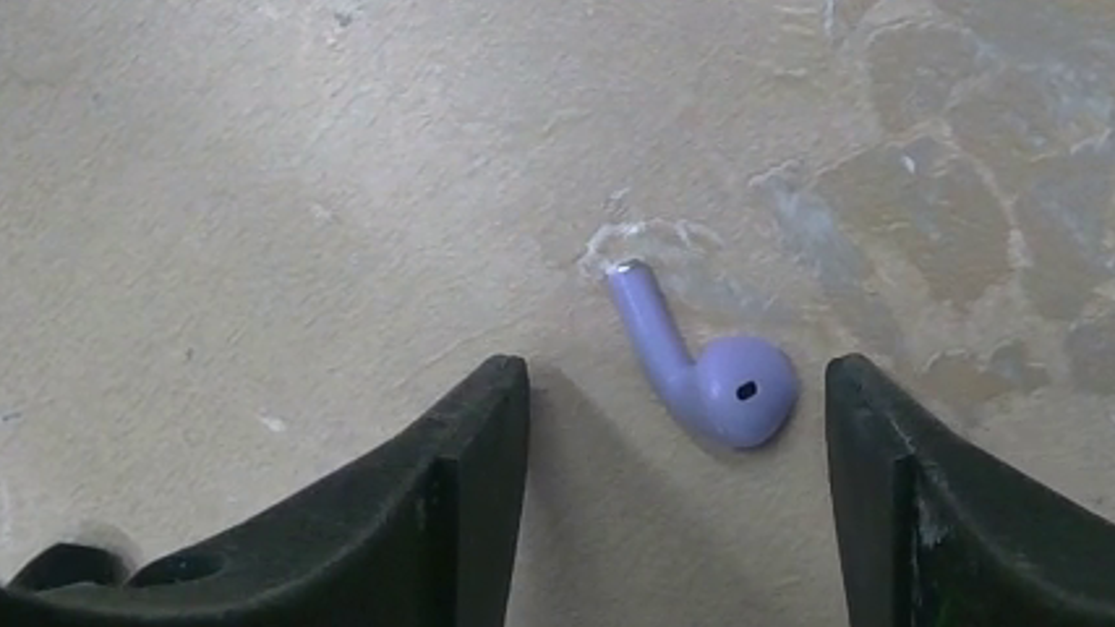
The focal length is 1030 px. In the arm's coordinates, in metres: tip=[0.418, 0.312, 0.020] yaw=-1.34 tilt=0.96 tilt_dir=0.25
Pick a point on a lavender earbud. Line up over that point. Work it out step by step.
Lavender earbud: at (732, 395)
Where the gripper would land: (675, 375)
Error right in the picture ≈ 0.008 m
Error up in the picture ≈ -0.002 m
Picture right, in the arm's axes = (cos(yaw), sin(yaw)) = (cos(-1.34), sin(-1.34)) = (0.229, -0.973)
Picture up, in the arm's axes = (-sin(yaw), cos(yaw)) = (0.973, 0.229)
Move = error right * picture right + error up * picture up = 0.008 * (0.229, -0.973) + (-0.002) * (0.973, 0.229) = (0.000, -0.008) m
New position = tip + move = (0.418, 0.312) + (0.000, -0.008) = (0.418, 0.304) m
Distance to move = sqrt(0.000^2 + (-0.008)^2) = 0.008 m
Already lined up (within 0.02 m)? 0.008 < 0.02, so yes
